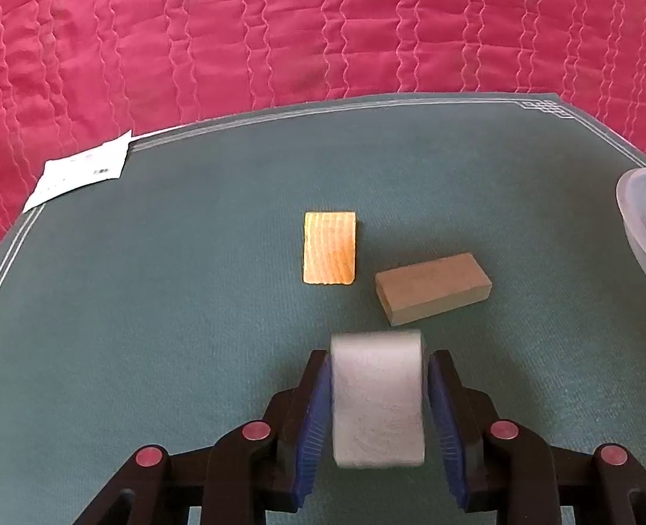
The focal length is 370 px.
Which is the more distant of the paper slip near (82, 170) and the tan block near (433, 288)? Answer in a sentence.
That's the paper slip.
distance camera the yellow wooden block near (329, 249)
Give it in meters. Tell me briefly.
0.214 m.
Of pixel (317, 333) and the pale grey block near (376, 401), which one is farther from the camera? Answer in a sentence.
The more distant is pixel (317, 333).
